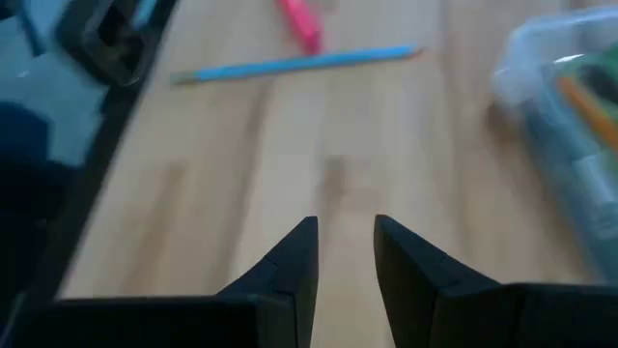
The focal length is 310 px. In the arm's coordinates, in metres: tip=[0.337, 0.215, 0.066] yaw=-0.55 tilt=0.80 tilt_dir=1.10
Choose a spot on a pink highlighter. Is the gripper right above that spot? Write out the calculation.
Pink highlighter: pixel (301, 17)
Where the gripper would land: (343, 266)
Error right in the image: about -0.025 m
Error up in the image: about 0.180 m
Image right, in the arm's axes = (cos(yaw), sin(yaw)) = (cos(-0.55), sin(-0.55)) = (0.853, -0.523)
Image up, in the arm's axes = (-sin(yaw), cos(yaw)) = (0.523, 0.853)
Move = error right * image right + error up * image up = -0.025 * (0.853, -0.523) + 0.180 * (0.523, 0.853) = (0.073, 0.167) m
Goal = tip + move = (0.337, 0.215) + (0.073, 0.167) = (0.410, 0.382) m
Distance to move = sqrt(0.073^2 + 0.167^2) = 0.182 m
Lined up (within 0.02 m)? 0.182 >= 0.02, so no
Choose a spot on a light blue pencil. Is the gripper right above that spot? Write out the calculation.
Light blue pencil: pixel (314, 62)
Where the gripper would land: (343, 266)
Error right in the image: about -0.016 m
Error up in the image: about 0.144 m
Image right, in the arm's axes = (cos(yaw), sin(yaw)) = (cos(-0.55), sin(-0.55)) = (0.853, -0.523)
Image up, in the arm's axes = (-sin(yaw), cos(yaw)) = (0.523, 0.853)
Move = error right * image right + error up * image up = -0.016 * (0.853, -0.523) + 0.144 * (0.523, 0.853) = (0.062, 0.131) m
Goal = tip + move = (0.337, 0.215) + (0.062, 0.131) = (0.399, 0.346) m
Distance to move = sqrt(0.062^2 + 0.131^2) = 0.145 m
Lined up (within 0.02 m)? 0.145 >= 0.02, so no
